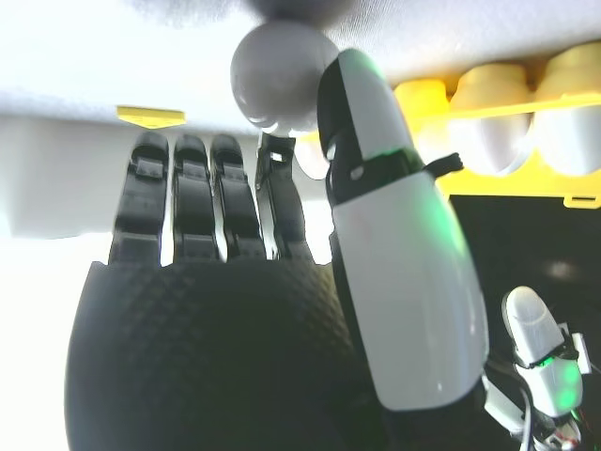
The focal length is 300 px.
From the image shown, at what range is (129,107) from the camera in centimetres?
25.1

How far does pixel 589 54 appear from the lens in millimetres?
121

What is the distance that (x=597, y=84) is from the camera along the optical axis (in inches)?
4.59

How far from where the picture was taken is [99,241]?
1.144ft

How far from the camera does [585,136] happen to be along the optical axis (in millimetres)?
129

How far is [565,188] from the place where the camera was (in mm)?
252

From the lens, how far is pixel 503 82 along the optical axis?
14.7 centimetres
